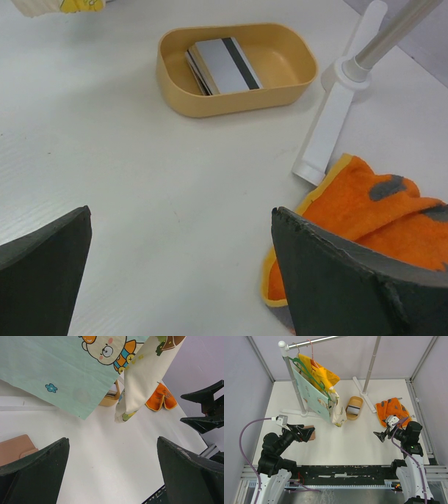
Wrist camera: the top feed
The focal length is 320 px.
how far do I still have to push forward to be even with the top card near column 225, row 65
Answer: To be level with the top card near column 225, row 65, the gripper must still advance 24.7 cm.
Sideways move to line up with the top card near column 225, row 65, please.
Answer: The lateral shift required before the jaws line up with the top card near column 225, row 65 is 4.9 cm right.
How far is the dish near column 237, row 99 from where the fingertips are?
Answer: The distance from the fingertips to the dish near column 237, row 99 is 23.0 cm.
